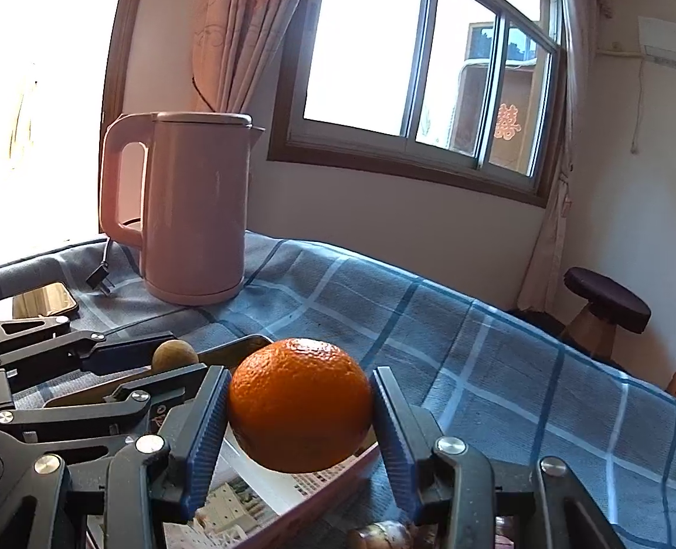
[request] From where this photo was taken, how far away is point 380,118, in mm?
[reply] 1374 mm.
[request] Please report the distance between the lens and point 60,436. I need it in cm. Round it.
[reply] 10 cm.
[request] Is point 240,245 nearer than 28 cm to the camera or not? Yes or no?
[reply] No.
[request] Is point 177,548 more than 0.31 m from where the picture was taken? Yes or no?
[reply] No.
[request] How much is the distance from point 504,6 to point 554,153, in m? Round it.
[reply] 0.96 m.
